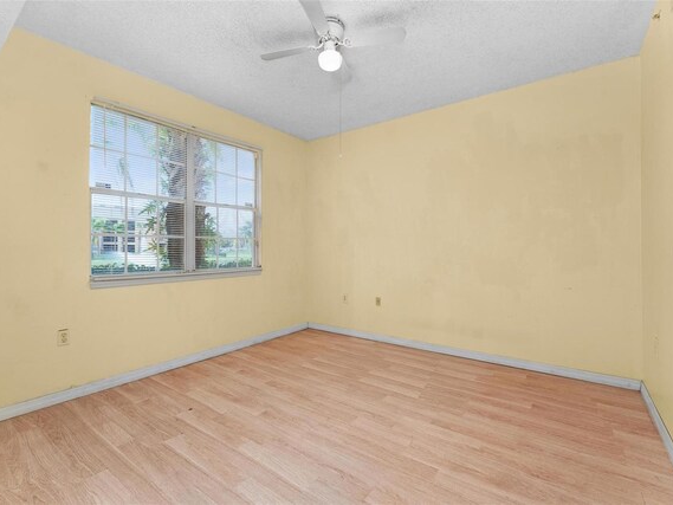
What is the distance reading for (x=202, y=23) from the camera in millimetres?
2190

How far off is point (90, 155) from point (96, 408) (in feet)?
6.46

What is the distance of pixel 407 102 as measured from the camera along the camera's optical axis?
3390mm

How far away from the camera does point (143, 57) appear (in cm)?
257

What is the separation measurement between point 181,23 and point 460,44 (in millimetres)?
2044

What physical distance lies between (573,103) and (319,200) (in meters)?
2.97

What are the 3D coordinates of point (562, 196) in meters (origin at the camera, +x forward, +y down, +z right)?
(2.83, -0.50, 2.04)

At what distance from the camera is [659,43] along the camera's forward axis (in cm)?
201

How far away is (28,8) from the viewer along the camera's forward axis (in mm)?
2042

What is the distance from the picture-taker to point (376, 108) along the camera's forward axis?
139 inches

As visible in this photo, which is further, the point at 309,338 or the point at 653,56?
the point at 309,338

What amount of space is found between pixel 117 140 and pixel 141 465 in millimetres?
2511

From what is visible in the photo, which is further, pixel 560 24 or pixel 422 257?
pixel 422 257

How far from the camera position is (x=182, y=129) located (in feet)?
10.4

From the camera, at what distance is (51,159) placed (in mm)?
2364

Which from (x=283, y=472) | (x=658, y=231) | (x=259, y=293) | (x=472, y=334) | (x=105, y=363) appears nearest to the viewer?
(x=283, y=472)

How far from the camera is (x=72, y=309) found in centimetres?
247

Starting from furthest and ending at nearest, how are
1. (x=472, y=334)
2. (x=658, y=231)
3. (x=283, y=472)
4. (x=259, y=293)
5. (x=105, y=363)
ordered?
(x=259, y=293), (x=472, y=334), (x=105, y=363), (x=658, y=231), (x=283, y=472)

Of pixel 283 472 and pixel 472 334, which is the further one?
pixel 472 334

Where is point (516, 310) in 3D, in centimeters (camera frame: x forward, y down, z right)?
(306, 57, 176)

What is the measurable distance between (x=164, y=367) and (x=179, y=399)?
2.29ft

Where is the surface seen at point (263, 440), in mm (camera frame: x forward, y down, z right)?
(1914, 1146, -446)

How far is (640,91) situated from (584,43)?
645 millimetres
